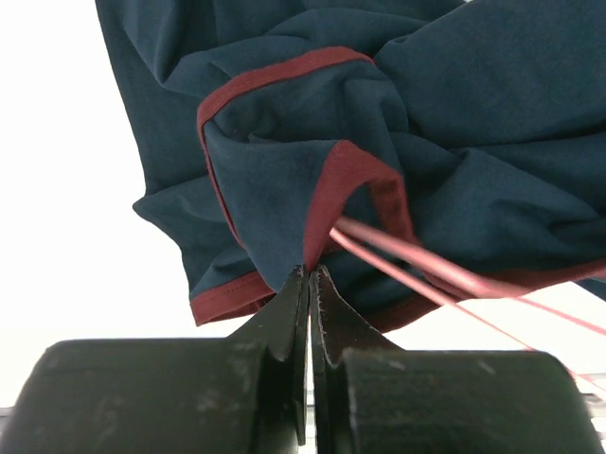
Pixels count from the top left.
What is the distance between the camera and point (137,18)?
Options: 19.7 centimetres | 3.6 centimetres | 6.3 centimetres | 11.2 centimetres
19.7 centimetres
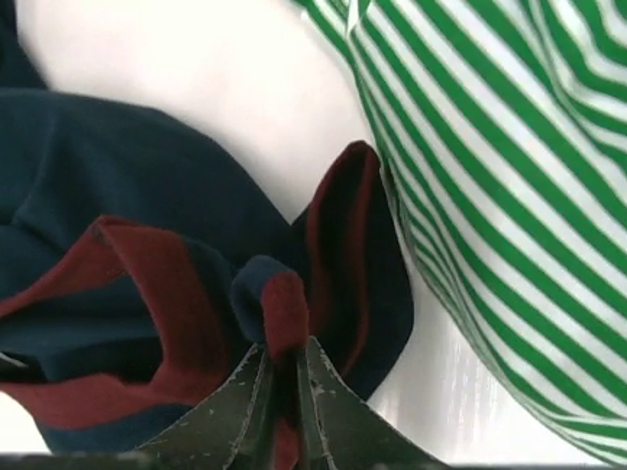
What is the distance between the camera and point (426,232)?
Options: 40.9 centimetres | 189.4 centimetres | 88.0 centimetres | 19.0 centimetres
19.0 centimetres
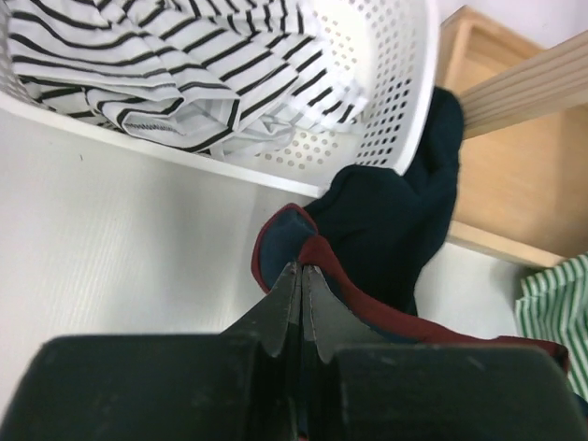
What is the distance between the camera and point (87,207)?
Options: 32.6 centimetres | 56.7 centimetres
32.6 centimetres
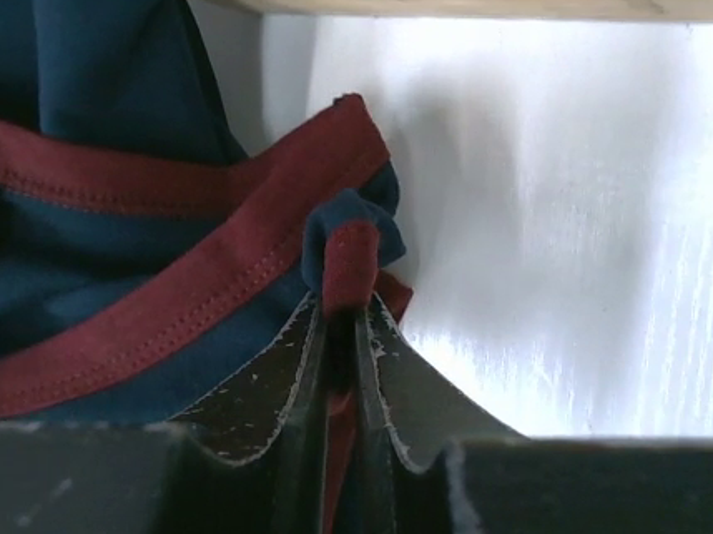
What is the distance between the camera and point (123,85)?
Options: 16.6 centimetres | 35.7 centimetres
16.6 centimetres
